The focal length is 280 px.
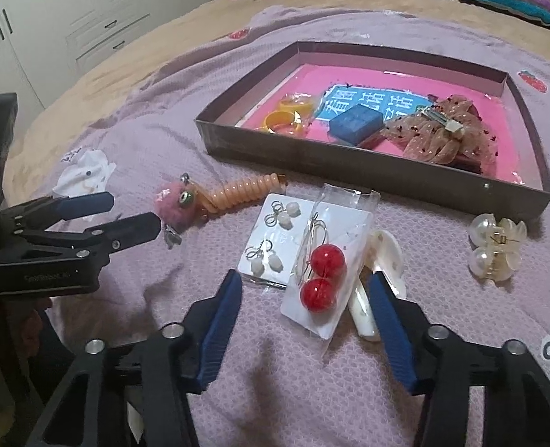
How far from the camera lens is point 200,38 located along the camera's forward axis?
0.667 metres

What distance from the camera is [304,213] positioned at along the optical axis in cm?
19.2

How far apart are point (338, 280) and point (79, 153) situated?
40.4 cm

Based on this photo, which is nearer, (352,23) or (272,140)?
(272,140)

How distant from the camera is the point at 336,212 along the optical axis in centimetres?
14.8

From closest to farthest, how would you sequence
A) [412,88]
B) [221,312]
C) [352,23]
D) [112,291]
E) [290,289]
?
[221,312]
[290,289]
[112,291]
[412,88]
[352,23]

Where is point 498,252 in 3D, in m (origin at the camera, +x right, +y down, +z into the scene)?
(0.136, 0.020, 0.131)

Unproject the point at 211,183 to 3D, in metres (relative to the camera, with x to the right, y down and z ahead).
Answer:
(-0.057, -0.035, 0.244)

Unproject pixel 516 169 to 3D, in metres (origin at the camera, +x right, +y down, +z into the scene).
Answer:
(0.214, -0.045, 0.176)

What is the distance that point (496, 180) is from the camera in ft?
0.443

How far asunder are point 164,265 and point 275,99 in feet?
0.743

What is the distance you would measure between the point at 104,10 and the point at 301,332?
248.8cm

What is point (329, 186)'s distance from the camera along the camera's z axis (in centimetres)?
15.5

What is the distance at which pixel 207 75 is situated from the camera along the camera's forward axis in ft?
1.296

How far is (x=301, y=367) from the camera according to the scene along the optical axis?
0.458 feet

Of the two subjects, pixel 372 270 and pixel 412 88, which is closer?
pixel 372 270

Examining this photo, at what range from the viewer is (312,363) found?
14.0cm

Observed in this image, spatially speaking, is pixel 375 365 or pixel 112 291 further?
pixel 112 291

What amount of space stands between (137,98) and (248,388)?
0.461m

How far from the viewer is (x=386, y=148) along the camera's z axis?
22.2 centimetres

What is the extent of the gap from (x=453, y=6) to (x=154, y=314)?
1.128 meters

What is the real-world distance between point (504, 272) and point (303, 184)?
0.163 meters

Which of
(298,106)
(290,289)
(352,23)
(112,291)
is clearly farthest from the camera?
(352,23)
